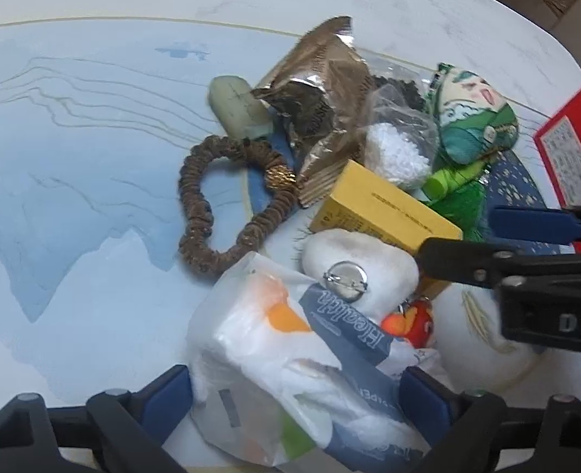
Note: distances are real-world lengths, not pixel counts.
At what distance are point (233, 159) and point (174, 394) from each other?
0.404 feet

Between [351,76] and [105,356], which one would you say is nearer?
[105,356]

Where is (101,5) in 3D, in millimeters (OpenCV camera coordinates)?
(-148, -185, 256)

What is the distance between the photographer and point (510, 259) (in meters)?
0.132

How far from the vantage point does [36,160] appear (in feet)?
0.608

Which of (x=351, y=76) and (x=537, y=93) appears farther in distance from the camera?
(x=537, y=93)

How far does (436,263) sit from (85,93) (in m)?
0.216

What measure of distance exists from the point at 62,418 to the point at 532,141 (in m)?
0.399

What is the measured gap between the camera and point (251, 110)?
215 mm

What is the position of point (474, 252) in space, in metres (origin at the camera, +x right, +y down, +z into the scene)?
(0.073, 0.005, 0.149)

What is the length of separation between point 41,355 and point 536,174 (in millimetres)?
371

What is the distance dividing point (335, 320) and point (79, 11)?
0.297 m

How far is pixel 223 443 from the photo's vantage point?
0.437 ft

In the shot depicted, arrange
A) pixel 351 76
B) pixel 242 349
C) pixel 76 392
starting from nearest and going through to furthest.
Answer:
pixel 242 349 < pixel 76 392 < pixel 351 76

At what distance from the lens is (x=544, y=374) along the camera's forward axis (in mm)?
210

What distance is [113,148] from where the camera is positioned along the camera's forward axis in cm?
20.1

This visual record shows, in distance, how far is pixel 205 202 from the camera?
0.186 metres

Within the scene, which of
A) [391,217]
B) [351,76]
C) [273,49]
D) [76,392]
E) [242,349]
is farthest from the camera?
[273,49]

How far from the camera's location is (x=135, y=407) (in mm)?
96

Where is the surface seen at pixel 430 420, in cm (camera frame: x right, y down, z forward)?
(4.0, 5.1, 10.1)

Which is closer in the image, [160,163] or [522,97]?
[160,163]

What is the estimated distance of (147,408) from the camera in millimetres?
100

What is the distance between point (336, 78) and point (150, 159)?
0.105 meters
